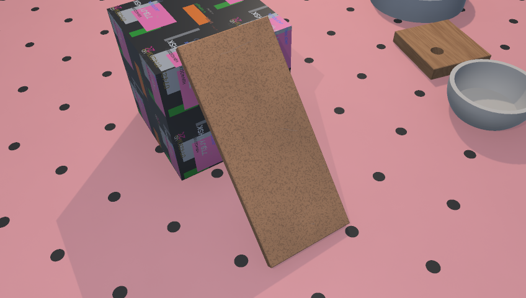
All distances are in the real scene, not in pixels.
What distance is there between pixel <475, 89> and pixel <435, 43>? 60 mm
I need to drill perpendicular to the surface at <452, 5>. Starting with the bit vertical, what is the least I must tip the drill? 90°
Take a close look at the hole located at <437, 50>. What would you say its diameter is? 11 mm
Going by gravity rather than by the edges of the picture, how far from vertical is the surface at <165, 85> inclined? 0°
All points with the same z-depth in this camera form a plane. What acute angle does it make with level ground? 43°
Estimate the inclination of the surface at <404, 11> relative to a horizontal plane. 90°
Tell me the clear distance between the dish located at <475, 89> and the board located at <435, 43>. 15 mm
